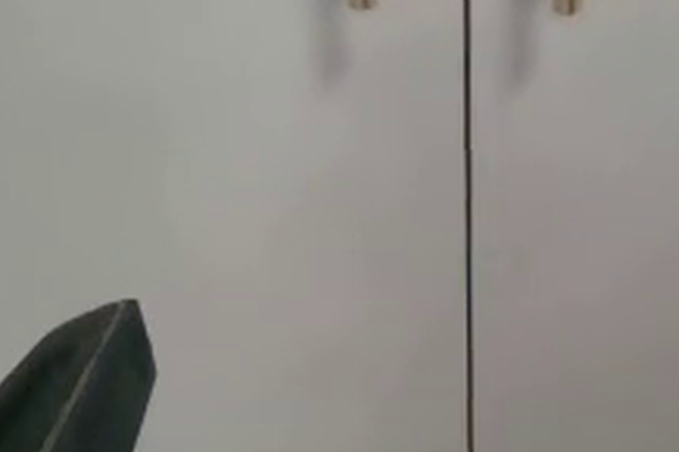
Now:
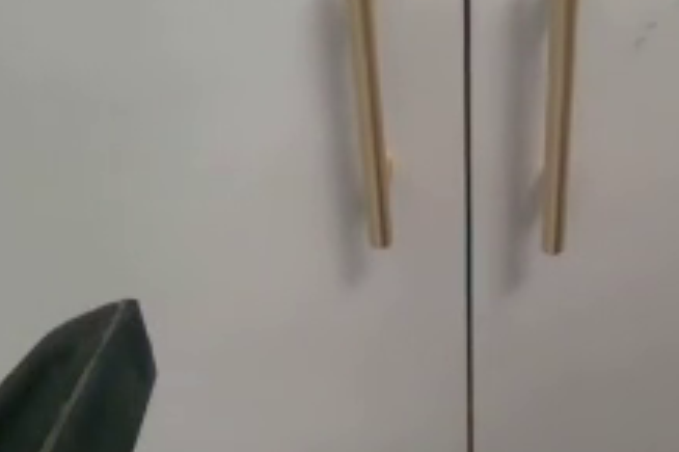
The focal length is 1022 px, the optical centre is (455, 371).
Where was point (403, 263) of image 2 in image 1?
[387, 46]
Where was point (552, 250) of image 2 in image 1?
[563, 19]
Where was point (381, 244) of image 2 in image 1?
[360, 15]
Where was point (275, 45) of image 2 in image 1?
out of view
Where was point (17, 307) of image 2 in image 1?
out of view
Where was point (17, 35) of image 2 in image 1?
out of view
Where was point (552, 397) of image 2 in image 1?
[562, 227]
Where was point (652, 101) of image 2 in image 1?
out of view
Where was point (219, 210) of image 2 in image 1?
out of view
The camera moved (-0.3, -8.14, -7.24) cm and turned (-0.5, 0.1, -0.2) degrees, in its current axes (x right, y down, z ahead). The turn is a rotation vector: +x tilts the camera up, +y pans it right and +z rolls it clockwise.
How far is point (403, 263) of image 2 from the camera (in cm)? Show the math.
Same point in image 1: (387, 46)
Lens distortion: small
With the camera's turn undone = (387, 46) rotated by (0.5, -0.1, 0.2) degrees = (386, 36)
Shift in y = 36 - 263 = -227 px
Pixels from centre = 36 - 371 = -335 px
Depth = (focal length · move down - pixels from centre · move ahead) / shift = (1022 · (-8.14) - (-335) · (-7.24)) / (-227) = (-8319.08 - 2425.4) / (-227) = -10744.48 / (-227) = 47.3 cm
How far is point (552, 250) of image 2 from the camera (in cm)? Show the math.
Same point in image 1: (563, 19)
Lens distortion: small
With the camera's turn undone = (563, 19) rotated by (0.5, -0.1, 0.2) degrees = (563, 9)
Shift in y = 9 - 250 = -241 px
Pixels from centre = 9 - 371 = -362 px
Depth = (focal length · move down - pixels from centre · move ahead) / shift = (1022 · (-8.14) - (-362) · (-7.24)) / (-241) = (-8319.08 - 2620.88) / (-241) = -10939.96 / (-241) = 45.4 cm
